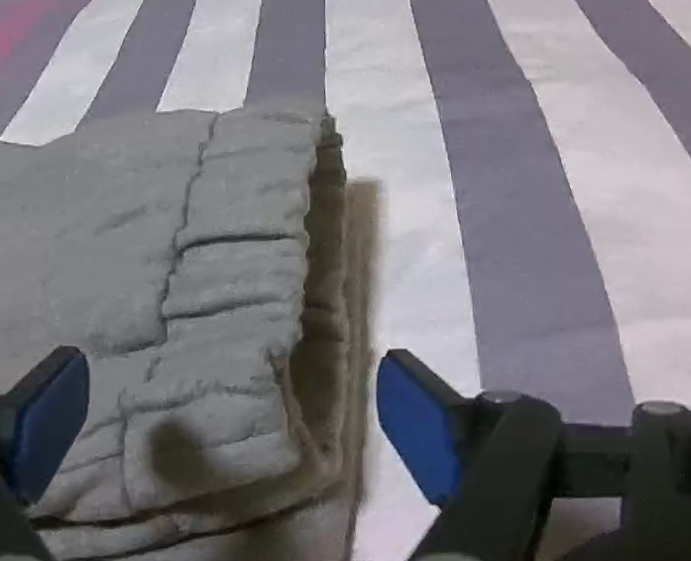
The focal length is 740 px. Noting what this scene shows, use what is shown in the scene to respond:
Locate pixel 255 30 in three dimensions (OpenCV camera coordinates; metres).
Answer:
(-0.058, -0.166, 0.462)

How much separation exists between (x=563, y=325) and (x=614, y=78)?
0.164 metres

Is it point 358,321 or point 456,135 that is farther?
point 456,135

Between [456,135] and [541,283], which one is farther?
[456,135]

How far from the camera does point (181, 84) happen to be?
42.5 cm

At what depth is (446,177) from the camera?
12.36 inches

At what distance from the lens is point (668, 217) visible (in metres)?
0.270

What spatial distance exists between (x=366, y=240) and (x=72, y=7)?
435 millimetres

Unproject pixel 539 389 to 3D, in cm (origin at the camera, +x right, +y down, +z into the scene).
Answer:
(6.3, 3.6, 23.0)

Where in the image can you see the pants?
(72, 252)

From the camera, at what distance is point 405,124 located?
0.347 metres

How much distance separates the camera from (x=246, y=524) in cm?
19.2

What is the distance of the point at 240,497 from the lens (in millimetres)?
187

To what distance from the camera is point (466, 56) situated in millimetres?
386

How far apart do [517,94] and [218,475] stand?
0.812 feet

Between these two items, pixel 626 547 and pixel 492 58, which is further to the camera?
pixel 492 58

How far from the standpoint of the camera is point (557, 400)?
8.86 inches

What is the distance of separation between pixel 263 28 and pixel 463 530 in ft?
1.455
